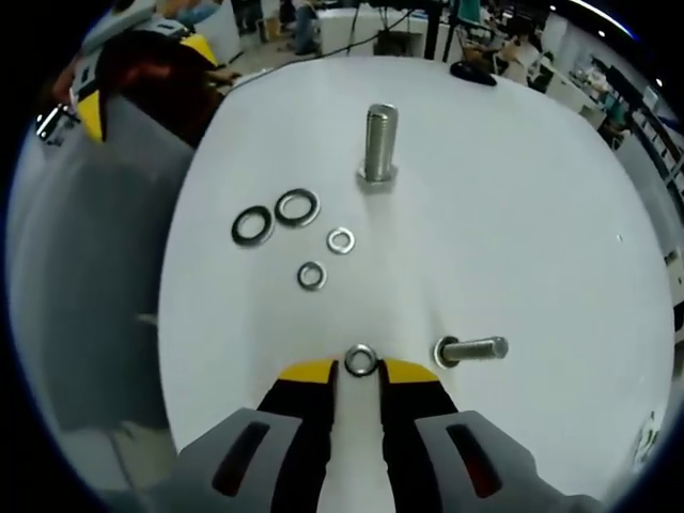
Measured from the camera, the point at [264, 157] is 192 mm away.
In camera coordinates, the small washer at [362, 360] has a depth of 123 mm.
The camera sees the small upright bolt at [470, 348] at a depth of 87 mm.
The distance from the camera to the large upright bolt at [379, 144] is 133 mm.
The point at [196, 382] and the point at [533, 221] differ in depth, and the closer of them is the point at [196, 382].
